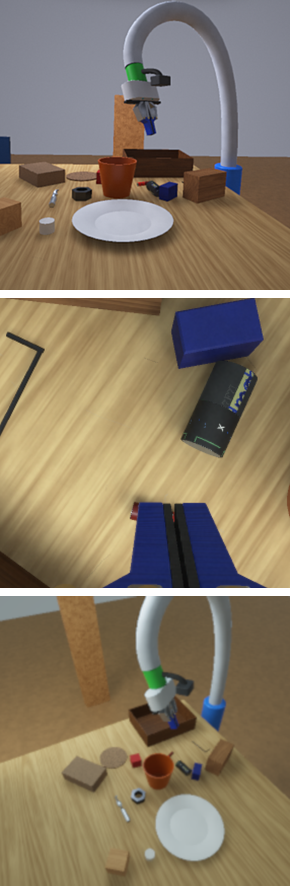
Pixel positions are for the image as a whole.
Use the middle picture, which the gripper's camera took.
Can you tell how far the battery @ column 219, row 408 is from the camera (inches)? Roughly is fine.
It's 9 inches away.

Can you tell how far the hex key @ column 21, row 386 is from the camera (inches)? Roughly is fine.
It's 10 inches away.

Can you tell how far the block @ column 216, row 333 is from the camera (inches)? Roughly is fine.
It's 9 inches away.

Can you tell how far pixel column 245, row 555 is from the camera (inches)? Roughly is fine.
It's 10 inches away.

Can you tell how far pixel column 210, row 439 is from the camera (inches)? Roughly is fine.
It's 9 inches away.

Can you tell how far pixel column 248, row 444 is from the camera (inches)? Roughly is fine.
It's 10 inches away.

